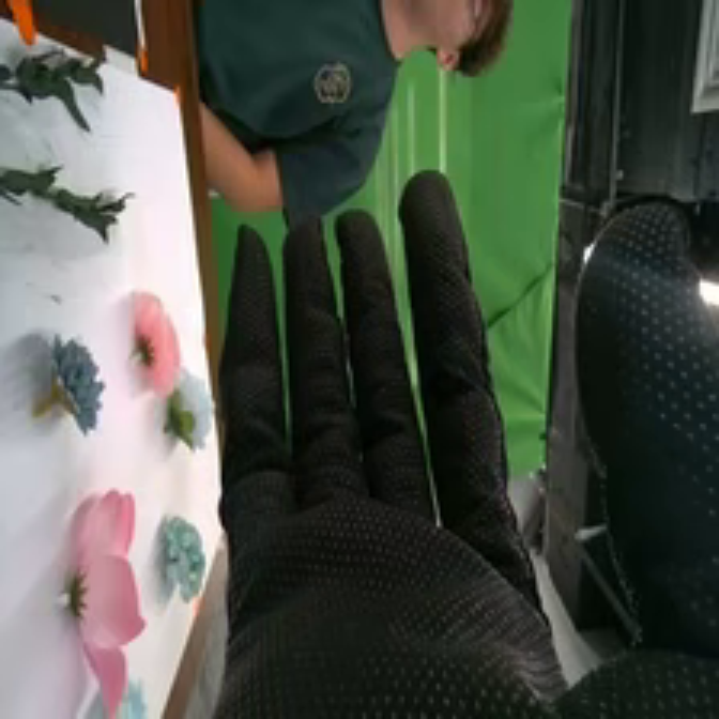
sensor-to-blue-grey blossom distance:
19 centimeters
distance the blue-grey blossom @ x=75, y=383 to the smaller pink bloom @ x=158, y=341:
9 centimeters
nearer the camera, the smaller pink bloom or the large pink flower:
the large pink flower
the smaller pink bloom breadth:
3 centimeters
